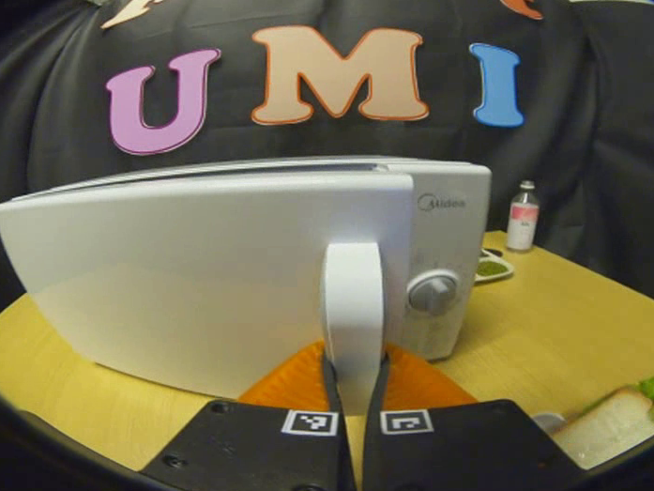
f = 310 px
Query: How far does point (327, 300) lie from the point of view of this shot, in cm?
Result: About 10.6 cm.
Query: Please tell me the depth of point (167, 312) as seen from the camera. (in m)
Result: About 0.149 m.
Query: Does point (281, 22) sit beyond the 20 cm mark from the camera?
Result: Yes.
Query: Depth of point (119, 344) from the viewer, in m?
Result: About 0.175 m.
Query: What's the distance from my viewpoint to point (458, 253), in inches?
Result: About 7.7 in.
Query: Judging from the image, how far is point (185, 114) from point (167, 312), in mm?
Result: About 548 mm.
